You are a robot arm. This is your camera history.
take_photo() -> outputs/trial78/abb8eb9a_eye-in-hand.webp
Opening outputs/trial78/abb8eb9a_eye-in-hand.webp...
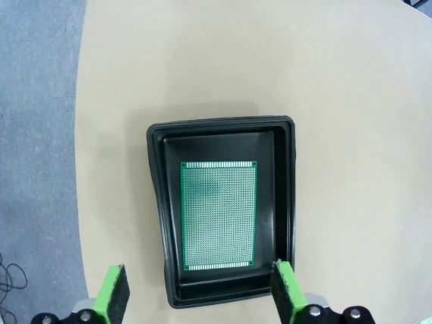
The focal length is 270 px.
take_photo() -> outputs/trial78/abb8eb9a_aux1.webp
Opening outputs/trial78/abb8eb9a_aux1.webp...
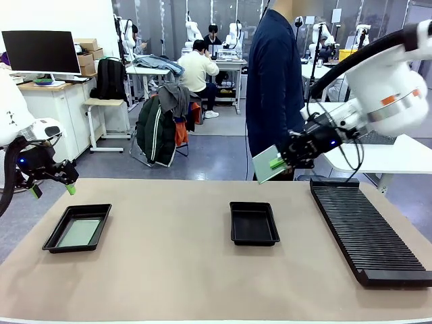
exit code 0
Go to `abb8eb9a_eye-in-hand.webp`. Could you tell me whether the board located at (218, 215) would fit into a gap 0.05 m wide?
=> nope
